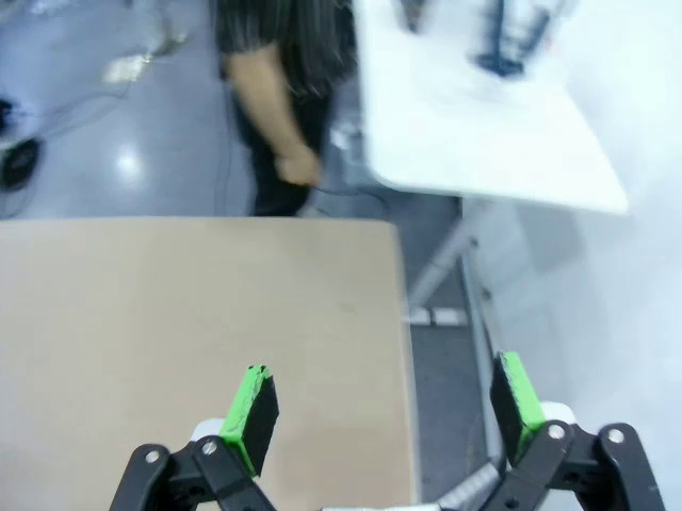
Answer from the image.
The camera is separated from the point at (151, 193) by 1.58m.
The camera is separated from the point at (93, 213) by 1.50m.
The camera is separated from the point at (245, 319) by 0.47m.
